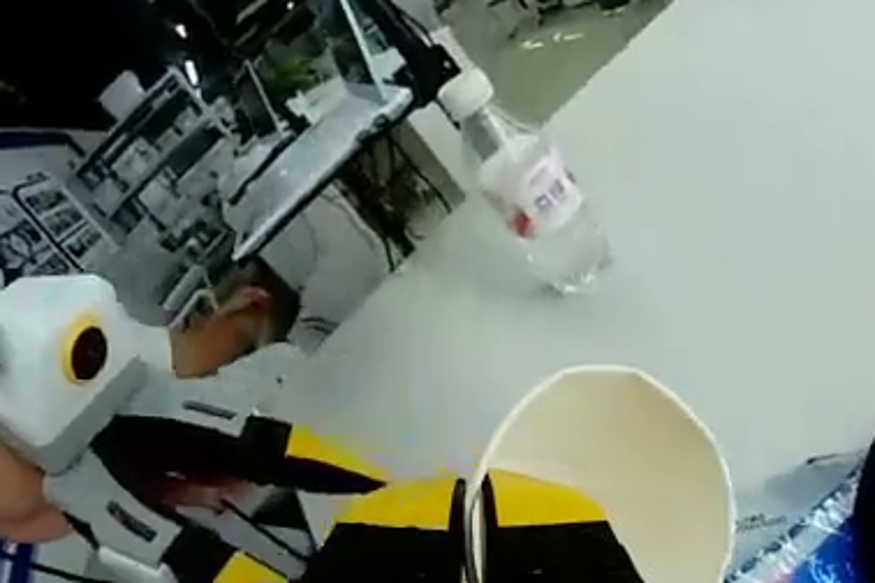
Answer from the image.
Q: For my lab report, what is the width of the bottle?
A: 5.4 centimeters, roughly.
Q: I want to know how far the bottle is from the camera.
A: Close to 29.6 centimeters.
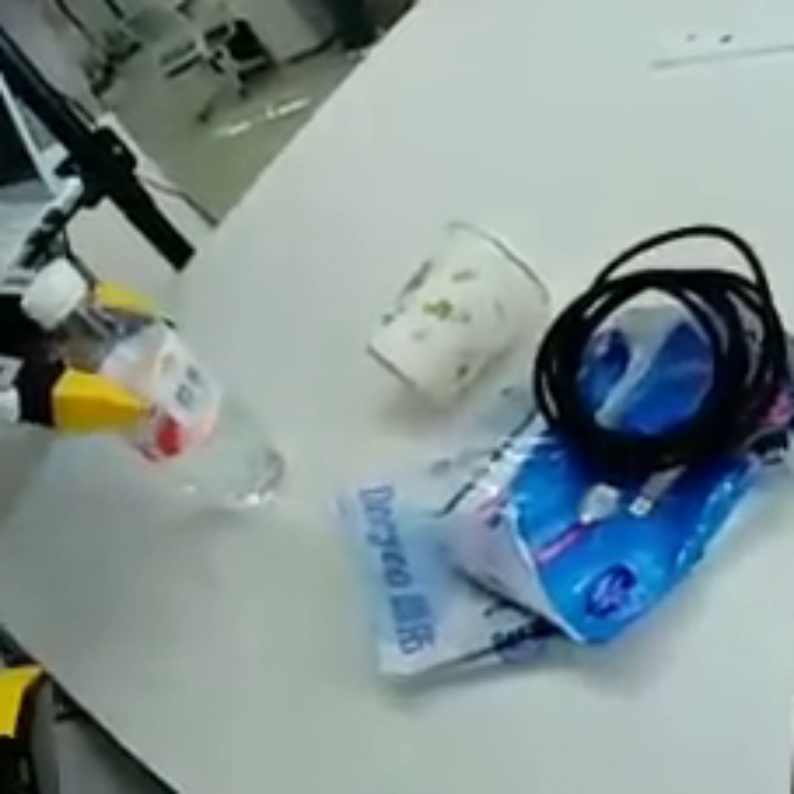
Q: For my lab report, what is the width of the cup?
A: 8.2 centimeters, roughly.
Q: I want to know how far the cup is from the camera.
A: Close to 35.7 centimeters.
